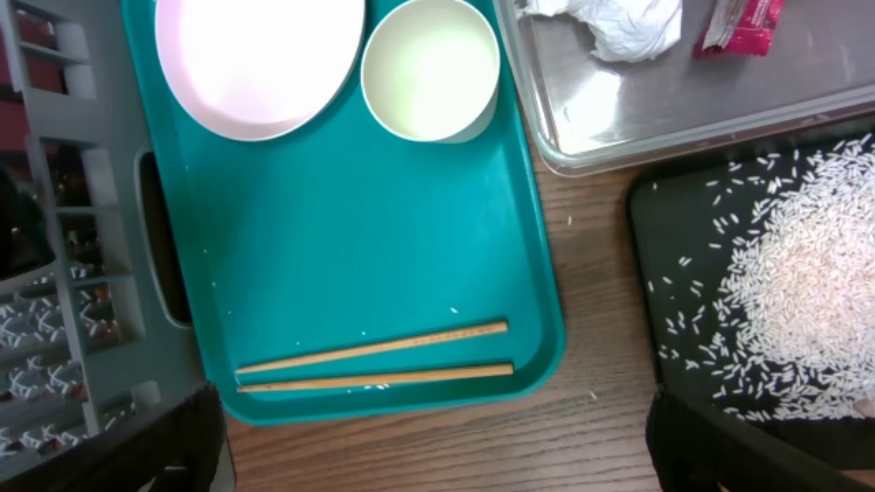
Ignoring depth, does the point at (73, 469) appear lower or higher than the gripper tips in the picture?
In the picture, the point at (73, 469) appears lower than the gripper tips.
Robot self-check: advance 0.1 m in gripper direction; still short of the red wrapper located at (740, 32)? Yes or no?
Yes
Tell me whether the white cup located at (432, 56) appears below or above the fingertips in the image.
In the image, the white cup located at (432, 56) is above the fingertips.
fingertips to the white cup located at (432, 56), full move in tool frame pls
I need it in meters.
Shift 0.002 m to the left, 0.064 m up and 0.189 m forward.
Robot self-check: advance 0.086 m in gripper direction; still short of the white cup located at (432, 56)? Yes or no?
Yes
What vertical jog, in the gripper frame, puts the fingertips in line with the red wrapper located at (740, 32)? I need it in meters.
You'd move 0.077 m up.
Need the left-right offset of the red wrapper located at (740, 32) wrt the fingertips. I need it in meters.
Just about 0.158 m to the right.
